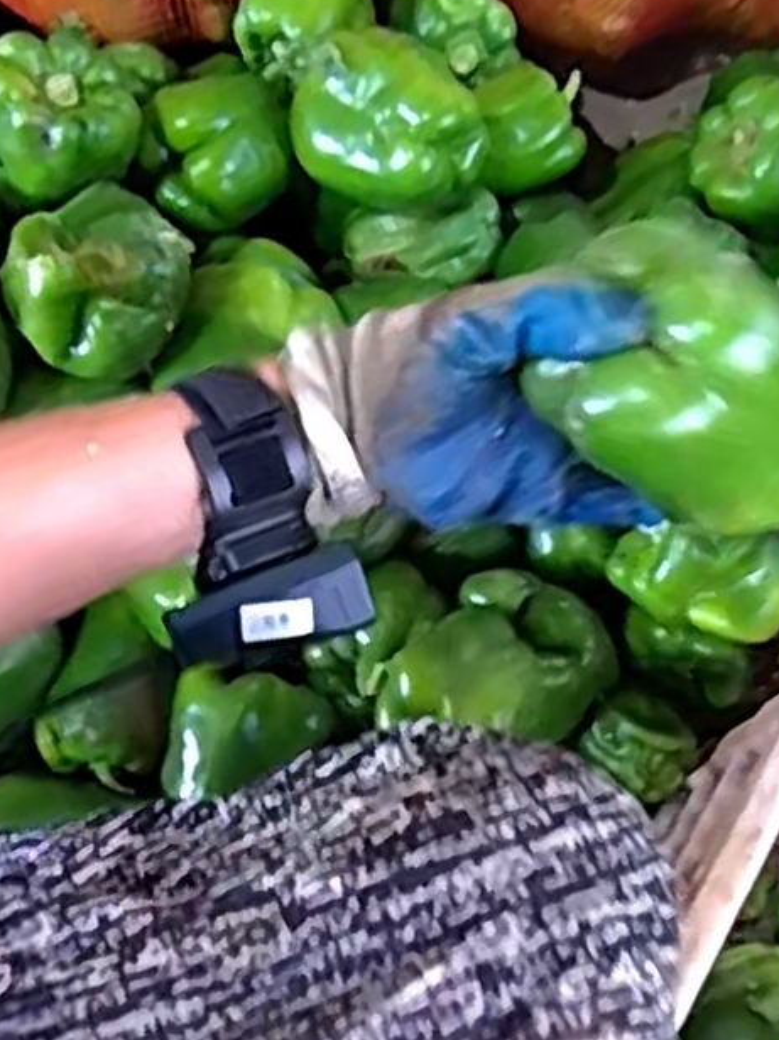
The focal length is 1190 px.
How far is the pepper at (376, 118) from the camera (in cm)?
67.2
